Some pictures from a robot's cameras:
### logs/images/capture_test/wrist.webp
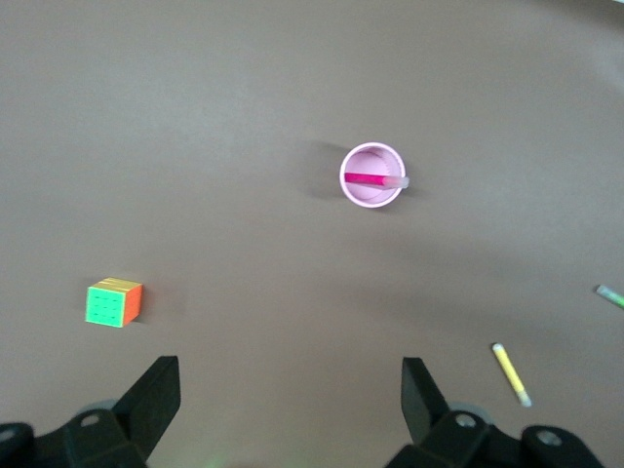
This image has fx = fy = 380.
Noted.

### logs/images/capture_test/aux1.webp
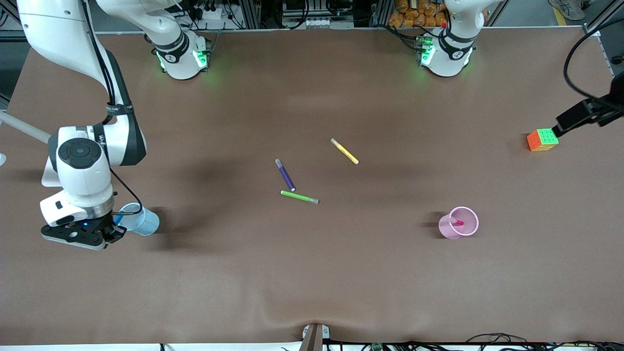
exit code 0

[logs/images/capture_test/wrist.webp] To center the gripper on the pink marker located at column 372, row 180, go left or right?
Right.

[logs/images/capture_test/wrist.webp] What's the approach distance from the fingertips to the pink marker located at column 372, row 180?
40.4 cm.

